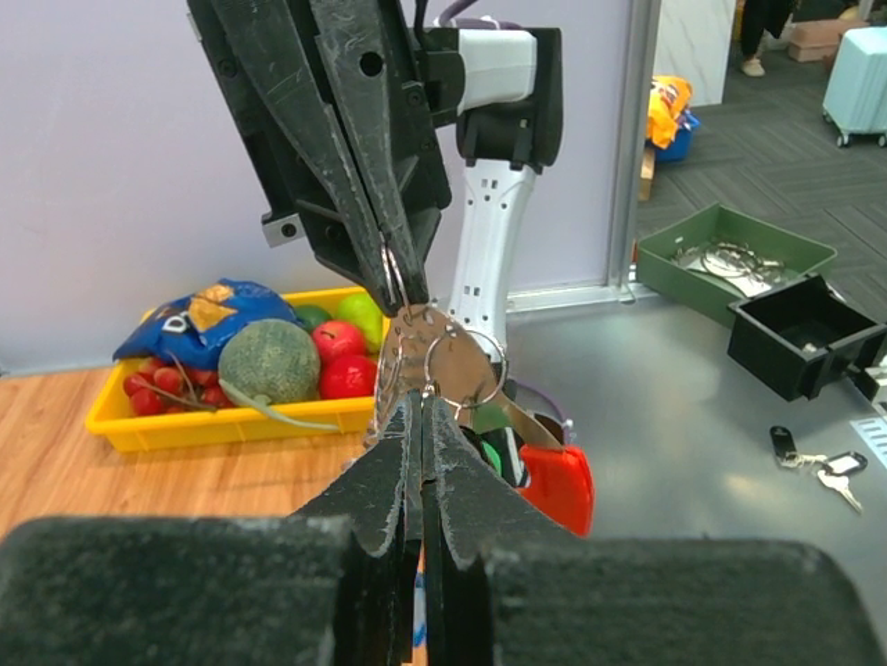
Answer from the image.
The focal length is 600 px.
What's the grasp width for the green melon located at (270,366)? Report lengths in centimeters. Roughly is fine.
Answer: 12 cm
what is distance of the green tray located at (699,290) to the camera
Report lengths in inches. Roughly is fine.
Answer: 33 in
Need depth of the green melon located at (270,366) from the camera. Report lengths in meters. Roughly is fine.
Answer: 0.69 m
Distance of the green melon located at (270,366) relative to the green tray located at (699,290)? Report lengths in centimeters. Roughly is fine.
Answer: 58 cm
